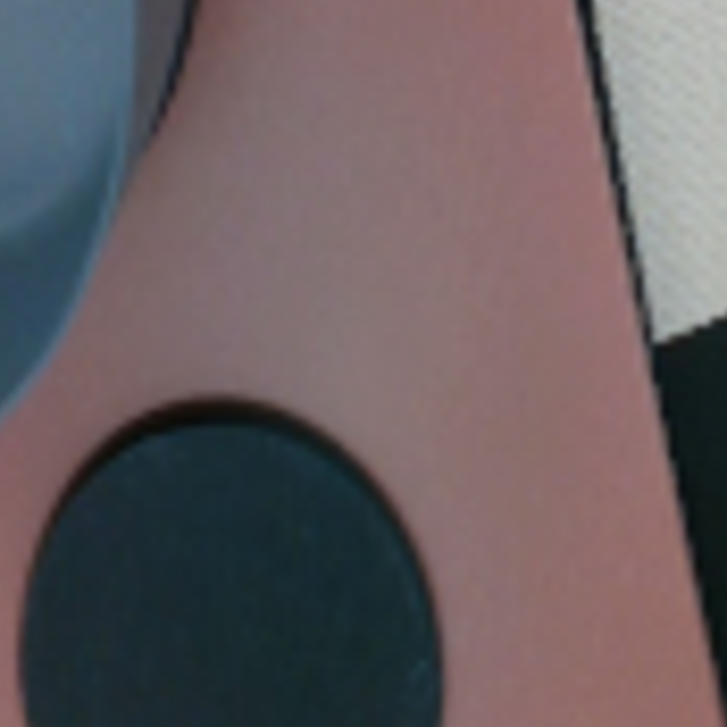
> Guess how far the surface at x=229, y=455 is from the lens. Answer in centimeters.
roughly 21.3 cm
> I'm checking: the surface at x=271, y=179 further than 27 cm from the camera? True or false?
false
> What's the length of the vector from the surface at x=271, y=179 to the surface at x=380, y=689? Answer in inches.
roughly 3.5 in
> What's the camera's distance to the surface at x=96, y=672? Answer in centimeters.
roughly 22.8 cm
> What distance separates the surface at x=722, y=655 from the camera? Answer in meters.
roughly 0.264 m
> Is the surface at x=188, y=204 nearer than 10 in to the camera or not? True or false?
true
